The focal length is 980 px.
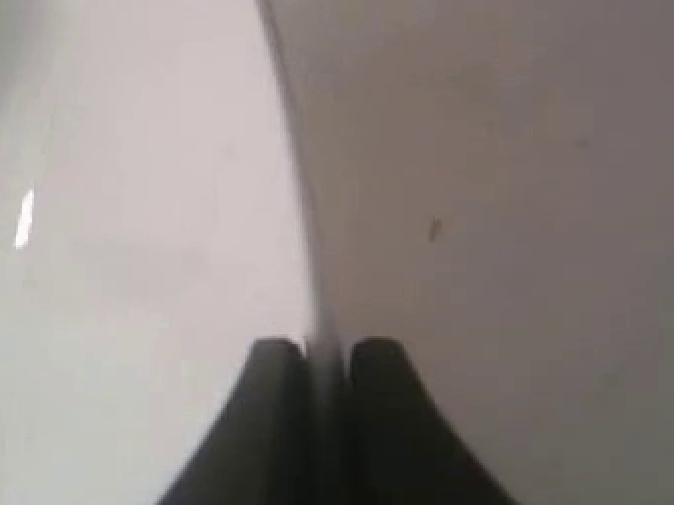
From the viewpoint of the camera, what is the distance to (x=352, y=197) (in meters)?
0.354

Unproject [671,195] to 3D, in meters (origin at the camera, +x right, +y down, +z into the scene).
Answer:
(0.109, -0.019, 0.325)

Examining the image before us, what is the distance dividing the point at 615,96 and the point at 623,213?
0.157ft

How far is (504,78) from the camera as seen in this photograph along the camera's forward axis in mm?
363

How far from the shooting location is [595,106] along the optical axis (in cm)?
34.8

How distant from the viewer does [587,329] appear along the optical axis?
12.26 inches

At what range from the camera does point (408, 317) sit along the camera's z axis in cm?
32.8

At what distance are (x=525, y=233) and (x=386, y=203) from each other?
0.165 ft

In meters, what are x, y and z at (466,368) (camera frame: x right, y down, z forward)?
(0.041, 0.037, 0.315)

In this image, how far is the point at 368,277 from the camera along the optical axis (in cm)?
33.8

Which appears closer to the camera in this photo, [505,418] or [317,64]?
[505,418]

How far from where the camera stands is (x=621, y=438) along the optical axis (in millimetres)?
294

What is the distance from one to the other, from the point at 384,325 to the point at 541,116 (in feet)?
0.313

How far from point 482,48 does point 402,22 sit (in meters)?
0.036

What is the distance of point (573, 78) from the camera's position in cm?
35.6

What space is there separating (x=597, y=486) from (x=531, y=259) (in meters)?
0.075

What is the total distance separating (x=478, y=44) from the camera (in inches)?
14.70

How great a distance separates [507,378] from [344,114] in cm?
12.2

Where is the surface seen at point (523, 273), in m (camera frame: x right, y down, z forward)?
(0.061, 0.007, 0.325)
